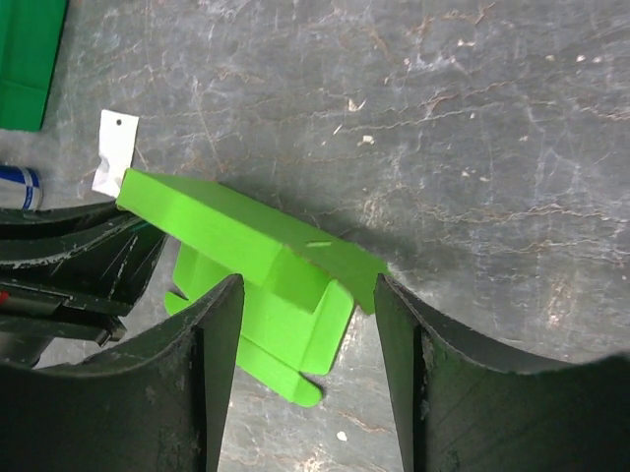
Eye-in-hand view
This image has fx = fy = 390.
Query: Which direction, right or left, in the camera's frame, would you tell someone to slide the white paper slip so it sits level with the gripper side to side?
Result: right
Query: With pixel x growing to the right, is the gripper's x-coordinate larger or smaller than the white paper slip's in the camera image?
Result: larger
